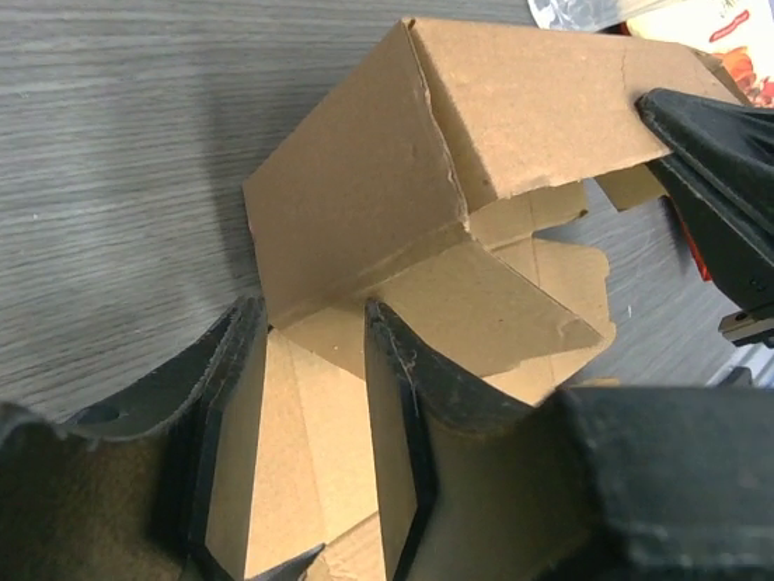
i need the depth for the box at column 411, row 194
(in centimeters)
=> roughly 13.2 centimeters
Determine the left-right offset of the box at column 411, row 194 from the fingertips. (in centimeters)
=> 2.4 centimeters to the right
